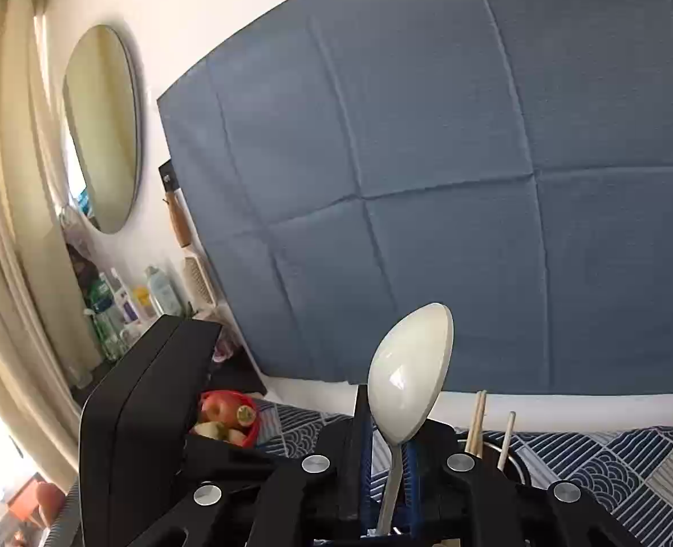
Question: What is the distance between the camera and the spot at pixel x=254, y=359 (meters)?
Answer: Around 0.731 meters

Question: Could you tell me how far apart the spot at pixel x=126, y=217 and the spot at pixel x=250, y=455 really are (meters)?
Answer: Around 0.786 meters

Question: how much behind the spot at pixel x=329, y=78 is the spot at pixel x=95, y=199
Report lengths in meters.
Answer: Around 0.443 meters

Question: Checking: how far is the spot at pixel x=329, y=78 from the spot at pixel x=95, y=199 (meters)?
Answer: Around 0.819 meters

Question: What's the camera depth reading for the spot at pixel x=511, y=273 (meters)?
Answer: Around 0.366 meters

Question: Depth check: is the spot at pixel x=250, y=455 in front of the spot at pixel x=126, y=217 from the camera's point of view? Return a boolean.
Answer: True

Question: How far is the spot at pixel x=660, y=245 to the spot at pixel x=511, y=273 (meters)?
Answer: Around 0.183 meters

